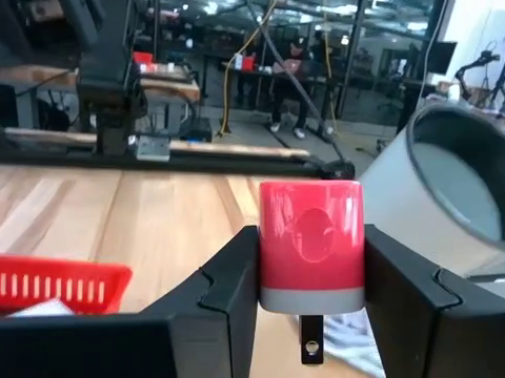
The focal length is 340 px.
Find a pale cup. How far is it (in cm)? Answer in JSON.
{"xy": [470, 189], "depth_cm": 25.5}
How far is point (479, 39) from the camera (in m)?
3.679
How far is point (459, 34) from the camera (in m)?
3.853
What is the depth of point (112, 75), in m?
0.466
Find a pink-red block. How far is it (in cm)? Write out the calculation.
Location: (310, 260)
Edge pixels: (311, 181), (313, 314)
Size in pixels = √((313 − 311)² + (314 − 181)²) = 133 px
Physical size ≈ 3.3 cm
Depth = focal length × physical size / size in pixels = 340 × 3.3 / 133 = 8.4 cm
